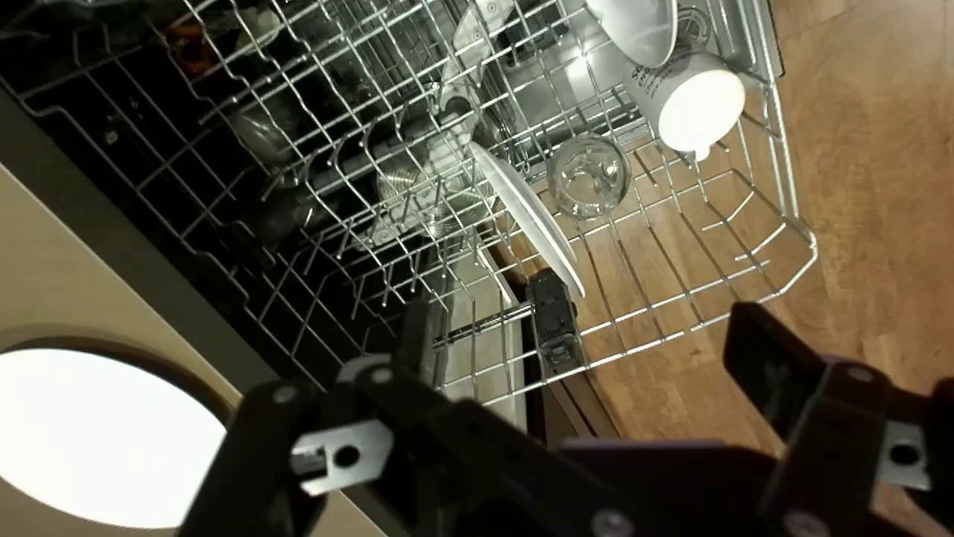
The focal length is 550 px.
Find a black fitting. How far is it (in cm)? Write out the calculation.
Pixel: (554, 318)
Edges: (533, 325), (575, 318)
Span in pixels = √((575 - 533)² + (325 - 318)²) = 43 px
Physical span ≈ 5.2 cm
Depth = focal length · physical span / span in pixels = 550 · 5.2 / 43 = 66.5 cm
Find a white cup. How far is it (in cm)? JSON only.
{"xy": [700, 111], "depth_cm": 49.9}
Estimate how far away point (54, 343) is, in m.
0.365
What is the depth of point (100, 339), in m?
0.369
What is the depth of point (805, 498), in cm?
7.4
